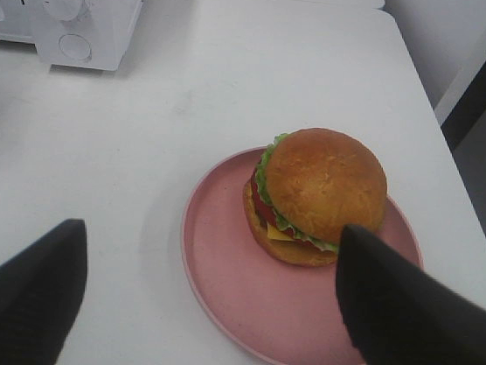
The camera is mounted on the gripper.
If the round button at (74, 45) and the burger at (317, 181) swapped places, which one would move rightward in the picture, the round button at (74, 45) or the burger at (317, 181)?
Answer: the round button
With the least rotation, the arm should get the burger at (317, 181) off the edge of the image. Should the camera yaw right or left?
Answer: left
